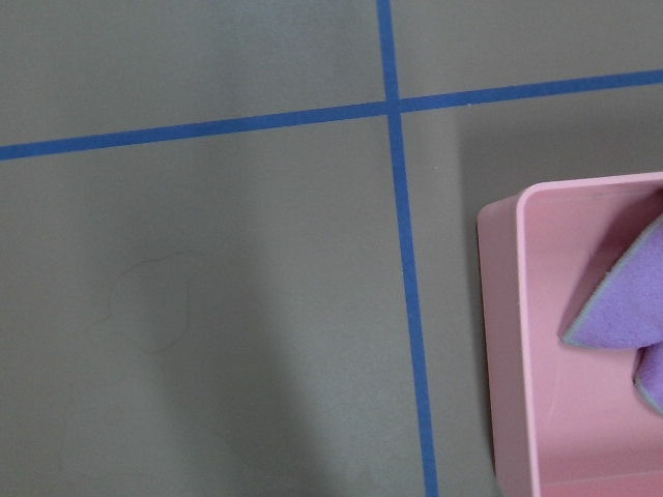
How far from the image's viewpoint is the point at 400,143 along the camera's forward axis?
1.175ft

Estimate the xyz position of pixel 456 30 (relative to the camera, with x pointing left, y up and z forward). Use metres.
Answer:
(-0.091, 0.160, 0.354)

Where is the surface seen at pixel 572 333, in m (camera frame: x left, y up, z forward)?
(-0.176, -0.064, 0.352)

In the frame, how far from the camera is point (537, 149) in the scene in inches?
14.15

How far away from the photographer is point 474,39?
13.95 inches

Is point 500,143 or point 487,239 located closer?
point 487,239

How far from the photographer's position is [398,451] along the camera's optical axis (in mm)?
372

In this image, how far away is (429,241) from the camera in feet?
1.189

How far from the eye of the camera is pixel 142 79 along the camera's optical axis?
0.354 metres

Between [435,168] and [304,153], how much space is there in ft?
0.325

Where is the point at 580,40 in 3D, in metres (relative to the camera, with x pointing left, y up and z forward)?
(-0.184, 0.153, 0.355)

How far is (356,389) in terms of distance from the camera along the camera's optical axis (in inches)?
14.51

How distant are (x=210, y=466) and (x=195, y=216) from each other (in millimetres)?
193

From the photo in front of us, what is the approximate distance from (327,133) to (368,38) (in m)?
0.075

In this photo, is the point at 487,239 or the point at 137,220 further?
the point at 137,220

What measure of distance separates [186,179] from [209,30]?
0.111 m

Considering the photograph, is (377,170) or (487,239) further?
(377,170)

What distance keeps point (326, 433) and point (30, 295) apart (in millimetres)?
249

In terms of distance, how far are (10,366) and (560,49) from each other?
0.480 metres

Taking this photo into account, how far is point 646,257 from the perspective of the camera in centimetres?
32.8

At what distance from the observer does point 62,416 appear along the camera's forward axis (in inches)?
14.49
